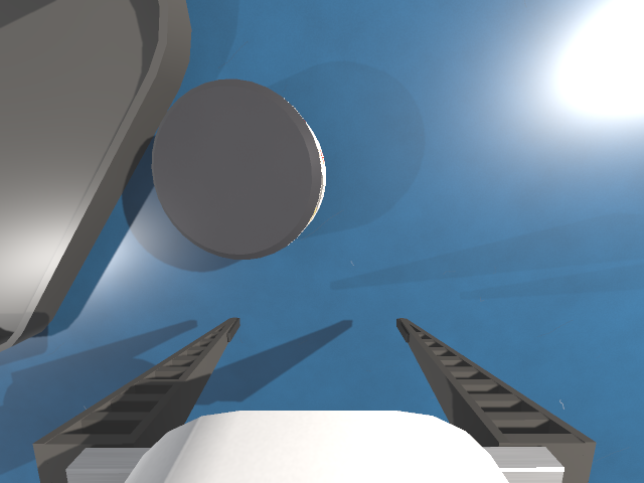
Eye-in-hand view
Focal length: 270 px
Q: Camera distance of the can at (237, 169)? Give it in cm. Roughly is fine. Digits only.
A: 12
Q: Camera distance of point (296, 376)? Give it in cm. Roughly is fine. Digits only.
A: 19
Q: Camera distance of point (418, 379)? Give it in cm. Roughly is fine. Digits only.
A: 18
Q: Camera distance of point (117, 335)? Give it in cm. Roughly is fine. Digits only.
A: 20
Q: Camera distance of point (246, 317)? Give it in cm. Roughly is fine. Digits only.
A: 18
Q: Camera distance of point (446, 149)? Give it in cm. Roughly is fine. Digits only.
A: 15
